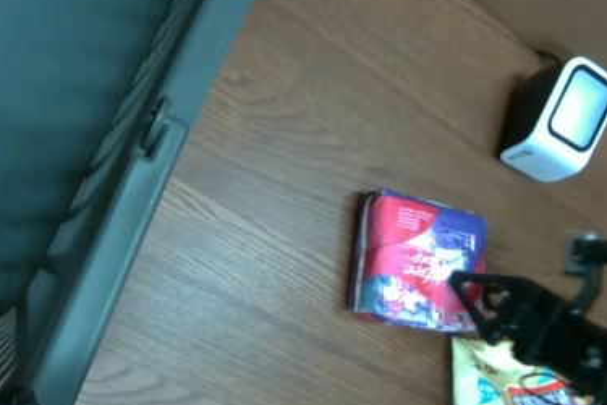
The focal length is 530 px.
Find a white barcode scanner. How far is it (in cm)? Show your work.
Pixel: (562, 101)
Endpoints: (527, 173), (585, 59)
Size in the image = sqrt((585 - 527)^2 + (173 - 59)^2) = 128 px
Actual size: about 13.8 cm
Depth = focal length * actual size / size in the image = 530 * 13.8 / 128 = 57.1 cm
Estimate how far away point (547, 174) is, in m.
0.631
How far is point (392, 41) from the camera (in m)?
0.581
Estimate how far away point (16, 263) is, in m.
0.385
